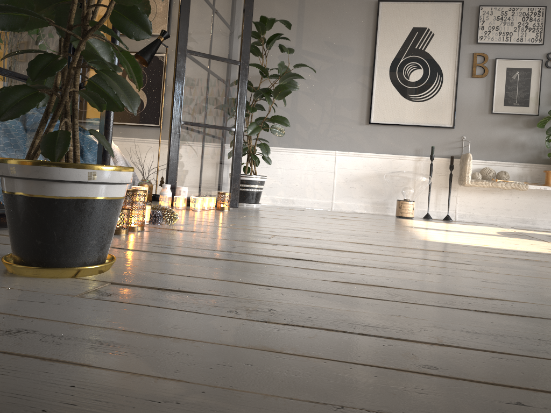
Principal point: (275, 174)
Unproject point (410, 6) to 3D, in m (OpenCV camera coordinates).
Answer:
(1.32, -1.64, 4.68)

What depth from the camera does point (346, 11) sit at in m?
4.81

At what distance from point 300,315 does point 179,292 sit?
32 cm

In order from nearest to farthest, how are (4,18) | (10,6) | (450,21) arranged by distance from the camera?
1. (10,6)
2. (4,18)
3. (450,21)

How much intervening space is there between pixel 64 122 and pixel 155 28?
4162 mm

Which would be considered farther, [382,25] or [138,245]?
[382,25]

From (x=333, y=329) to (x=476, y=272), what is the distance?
3.38 ft

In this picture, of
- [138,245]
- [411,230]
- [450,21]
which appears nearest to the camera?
[138,245]

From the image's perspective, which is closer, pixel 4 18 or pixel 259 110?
pixel 4 18

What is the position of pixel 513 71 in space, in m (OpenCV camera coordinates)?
(2.25, -0.97, 4.50)

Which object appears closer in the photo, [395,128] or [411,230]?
[411,230]

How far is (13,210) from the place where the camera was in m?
1.21

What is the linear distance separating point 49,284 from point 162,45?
4388 millimetres

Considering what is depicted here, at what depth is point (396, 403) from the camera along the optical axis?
66cm

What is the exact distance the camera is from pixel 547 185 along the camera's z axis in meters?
4.20

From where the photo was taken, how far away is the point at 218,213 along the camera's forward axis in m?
3.45

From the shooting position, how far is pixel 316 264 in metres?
1.68

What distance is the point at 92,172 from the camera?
1.21m

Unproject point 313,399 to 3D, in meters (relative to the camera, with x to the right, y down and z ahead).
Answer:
(0.05, 0.31, 0.65)

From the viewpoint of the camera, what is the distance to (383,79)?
471 centimetres

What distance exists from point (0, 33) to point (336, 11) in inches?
141

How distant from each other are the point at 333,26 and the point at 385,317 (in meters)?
4.20

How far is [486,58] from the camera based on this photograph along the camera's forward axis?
4.55m
